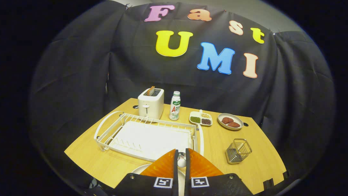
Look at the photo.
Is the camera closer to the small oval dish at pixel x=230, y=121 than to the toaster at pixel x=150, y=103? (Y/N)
N.
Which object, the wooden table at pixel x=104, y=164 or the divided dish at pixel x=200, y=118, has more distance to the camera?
The divided dish.
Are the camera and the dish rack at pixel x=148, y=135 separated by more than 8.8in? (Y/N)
Y.
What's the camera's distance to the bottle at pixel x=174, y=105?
~58.1cm.
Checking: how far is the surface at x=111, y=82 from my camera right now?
~94.9cm.
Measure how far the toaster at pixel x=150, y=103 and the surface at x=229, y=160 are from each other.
~48.0cm.
